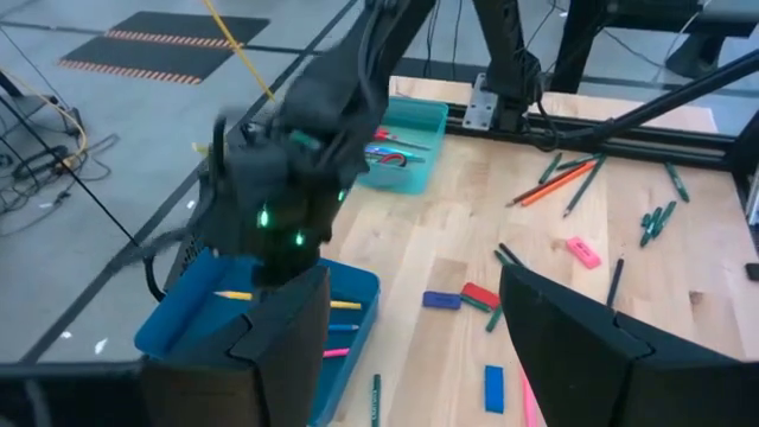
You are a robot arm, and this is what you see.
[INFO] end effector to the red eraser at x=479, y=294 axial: 14.0 inches
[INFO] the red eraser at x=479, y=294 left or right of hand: Right
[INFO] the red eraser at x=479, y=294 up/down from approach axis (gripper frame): Down by 8.6 inches
